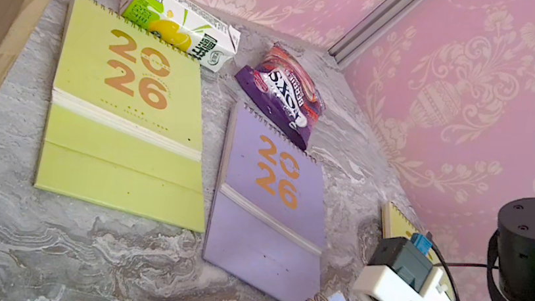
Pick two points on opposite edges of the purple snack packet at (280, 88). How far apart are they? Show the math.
Physical size: about 11.3 cm
Endpoints: (258, 64), (314, 124)
Apparent size = sqrt((314 - 258)^2 + (124 - 64)^2) = 82 px
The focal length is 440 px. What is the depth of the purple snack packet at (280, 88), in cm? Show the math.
Distance = focal length * physical size / apparent size = 440 * 11.3 / 82 = 60.6 cm
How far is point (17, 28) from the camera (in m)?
0.281
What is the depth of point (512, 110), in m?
0.778
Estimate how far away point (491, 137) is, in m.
0.799
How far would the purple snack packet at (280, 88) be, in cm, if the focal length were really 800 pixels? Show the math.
Distance = focal length * physical size / apparent size = 800 * 11.3 / 82 = 110.2 cm
